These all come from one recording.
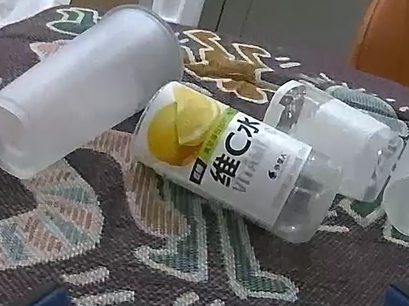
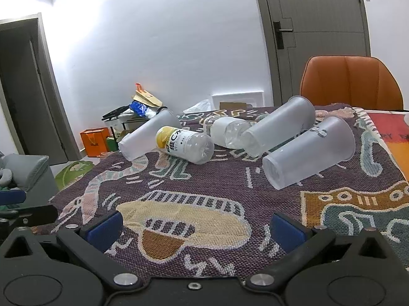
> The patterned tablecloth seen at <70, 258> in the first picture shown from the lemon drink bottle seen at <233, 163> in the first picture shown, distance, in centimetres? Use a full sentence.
Going straight from the patterned tablecloth seen at <70, 258> in the first picture shown to the lemon drink bottle seen at <233, 163> in the first picture shown covers 11 cm.
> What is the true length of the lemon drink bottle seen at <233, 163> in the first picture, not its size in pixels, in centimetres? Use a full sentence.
Measured end to end, the lemon drink bottle seen at <233, 163> in the first picture is approximately 13 cm.
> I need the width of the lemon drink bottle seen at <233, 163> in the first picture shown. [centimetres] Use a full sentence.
The lemon drink bottle seen at <233, 163> in the first picture shown has a width of 6 cm.
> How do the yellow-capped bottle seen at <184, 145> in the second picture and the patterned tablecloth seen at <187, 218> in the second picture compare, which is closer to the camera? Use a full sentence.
Looking at the yellow-capped bottle seen at <184, 145> in the second picture and the patterned tablecloth seen at <187, 218> in the second picture, the camera sits closer to the patterned tablecloth.
